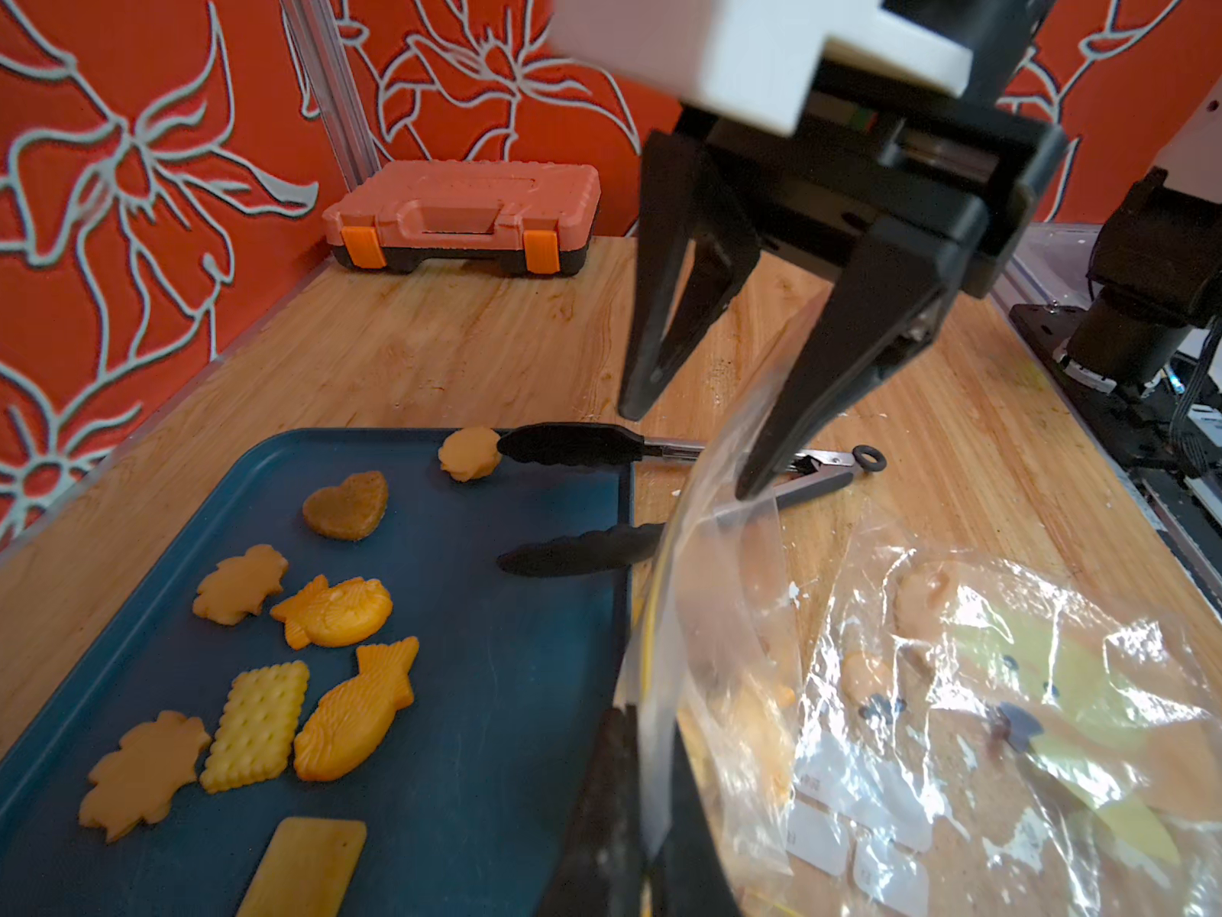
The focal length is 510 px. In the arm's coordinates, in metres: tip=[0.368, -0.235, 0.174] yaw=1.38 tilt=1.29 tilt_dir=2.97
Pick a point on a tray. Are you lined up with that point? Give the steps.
Tray: pixel (499, 714)
Going straight down, the gripper lands at: (664, 890)
Offset right in the picture ≈ -0.077 m
Offset up in the picture ≈ 0.060 m
Picture right, in the arm's axes = (cos(yaw), sin(yaw)) = (cos(1.38), sin(1.38)) = (0.190, 0.982)
Picture up, in the arm's axes = (-sin(yaw), cos(yaw)) = (-0.982, 0.190)
Move = offset right × picture right + offset up × picture up = -0.077 × (0.190, 0.982) + 0.060 × (-0.982, 0.190) = (-0.074, -0.064) m
New position = tip + move = (0.368, -0.235) + (-0.074, -0.064) = (0.294, -0.299) m
Length of the move = √((-0.074)² + (-0.064)²) = 0.098 m
Lined up (within 0.02 m)? 0.098 ≥ 0.02, so no
